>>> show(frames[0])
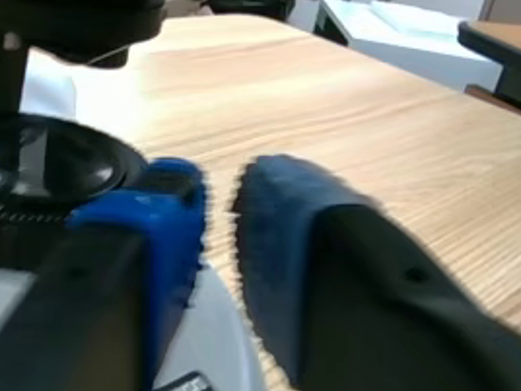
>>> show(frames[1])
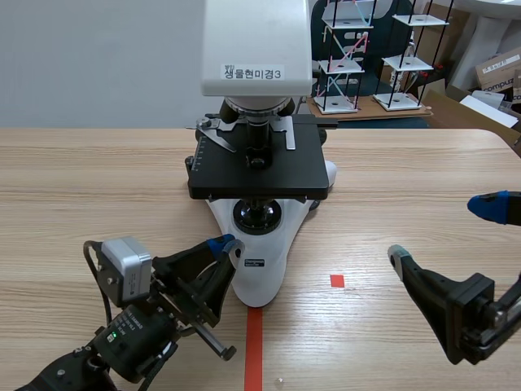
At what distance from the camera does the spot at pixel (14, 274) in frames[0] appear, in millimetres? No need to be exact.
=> approximately 158mm
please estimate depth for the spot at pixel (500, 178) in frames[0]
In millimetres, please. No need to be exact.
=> approximately 507mm
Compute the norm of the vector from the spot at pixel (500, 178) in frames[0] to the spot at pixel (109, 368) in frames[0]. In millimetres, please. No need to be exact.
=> approximately 450mm
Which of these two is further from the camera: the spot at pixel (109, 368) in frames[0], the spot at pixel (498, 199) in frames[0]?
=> the spot at pixel (498, 199) in frames[0]
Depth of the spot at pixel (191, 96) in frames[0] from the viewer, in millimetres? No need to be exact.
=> approximately 519mm
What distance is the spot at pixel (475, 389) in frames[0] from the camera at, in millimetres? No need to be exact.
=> approximately 78mm
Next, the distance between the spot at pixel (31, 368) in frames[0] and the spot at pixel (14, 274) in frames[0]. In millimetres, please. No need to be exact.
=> approximately 89mm
